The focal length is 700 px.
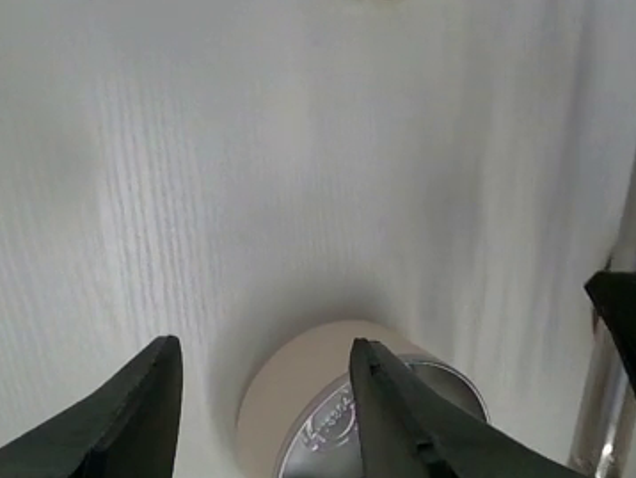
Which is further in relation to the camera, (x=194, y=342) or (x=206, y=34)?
(x=194, y=342)

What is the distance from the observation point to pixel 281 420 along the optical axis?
1.008 ft

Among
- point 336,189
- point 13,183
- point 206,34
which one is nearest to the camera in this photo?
point 13,183

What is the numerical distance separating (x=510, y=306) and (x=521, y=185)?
72 millimetres

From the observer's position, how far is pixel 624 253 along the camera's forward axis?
1.129 feet

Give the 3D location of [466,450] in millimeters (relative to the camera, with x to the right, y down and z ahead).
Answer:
(18, 26, 86)

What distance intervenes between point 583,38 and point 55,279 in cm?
30.3

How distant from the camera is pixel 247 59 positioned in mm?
312

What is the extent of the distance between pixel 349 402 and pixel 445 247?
0.325 feet

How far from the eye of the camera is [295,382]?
31.7cm

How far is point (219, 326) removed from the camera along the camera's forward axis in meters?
0.336

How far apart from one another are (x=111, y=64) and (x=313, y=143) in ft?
0.329

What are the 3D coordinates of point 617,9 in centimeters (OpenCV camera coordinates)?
(16.4, -12.6, 39.3)

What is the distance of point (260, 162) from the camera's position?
325 millimetres

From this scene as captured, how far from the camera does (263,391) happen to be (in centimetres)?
33.1

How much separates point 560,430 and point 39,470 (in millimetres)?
434

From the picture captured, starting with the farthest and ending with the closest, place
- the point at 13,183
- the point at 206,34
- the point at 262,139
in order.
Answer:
the point at 262,139, the point at 206,34, the point at 13,183

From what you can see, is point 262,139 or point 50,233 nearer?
point 50,233

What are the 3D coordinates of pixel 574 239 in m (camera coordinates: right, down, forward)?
(0.152, 0.000, 0.419)

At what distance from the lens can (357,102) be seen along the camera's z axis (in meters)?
0.340

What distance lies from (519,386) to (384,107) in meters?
0.198

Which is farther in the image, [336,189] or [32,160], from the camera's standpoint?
[336,189]

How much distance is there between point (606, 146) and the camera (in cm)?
41.3
